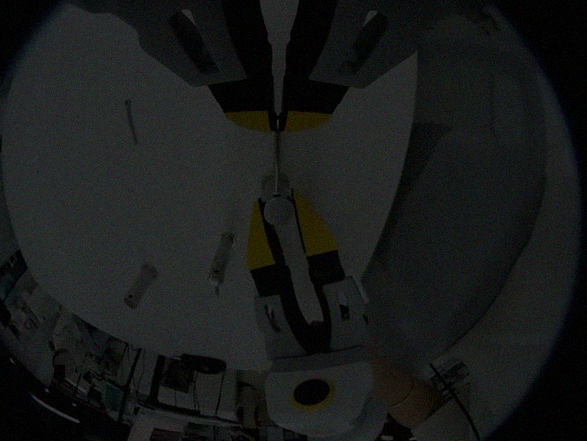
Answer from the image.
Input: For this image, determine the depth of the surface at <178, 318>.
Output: 26.5 centimetres
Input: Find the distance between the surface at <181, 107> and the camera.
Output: 13.8 centimetres
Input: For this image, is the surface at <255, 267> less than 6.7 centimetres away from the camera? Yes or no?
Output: no
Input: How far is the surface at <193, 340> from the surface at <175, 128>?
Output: 36.8 centimetres
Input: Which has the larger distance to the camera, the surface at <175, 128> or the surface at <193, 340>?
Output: the surface at <193, 340>
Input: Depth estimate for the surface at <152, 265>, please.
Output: 21.1 centimetres
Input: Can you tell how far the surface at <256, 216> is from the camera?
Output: 13.3 centimetres
